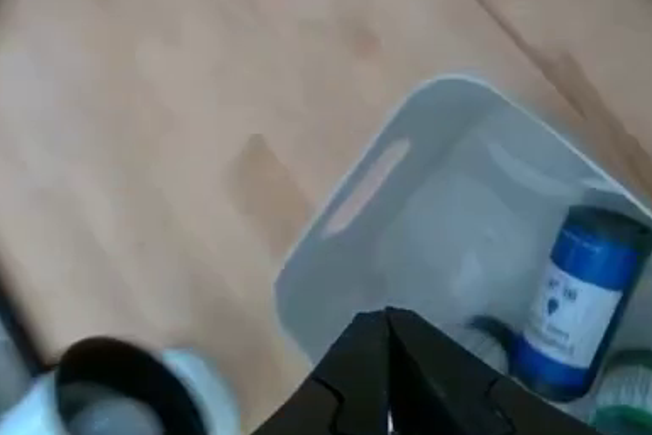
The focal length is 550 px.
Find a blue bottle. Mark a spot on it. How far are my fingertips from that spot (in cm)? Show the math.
Where the fingertips would meet: pixel (380, 323), depth ~ 11.0 cm
Blue bottle: pixel (605, 241), depth ~ 20.6 cm
Ahead = object depth - fingertip depth = 20.6 - 11.0 = 9.6 cm
Right of the fingertips ~ 9.4 cm
Down from the fingertips ~ -1.4 cm
Distance = sqrt(ahead**2 + right**2 + down**2) = sqrt(9.6**2 + 9.4**2 + (-1.4)**2) = 13.5 cm
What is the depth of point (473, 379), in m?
0.074
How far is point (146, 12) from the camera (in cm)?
37.1
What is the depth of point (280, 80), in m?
0.322
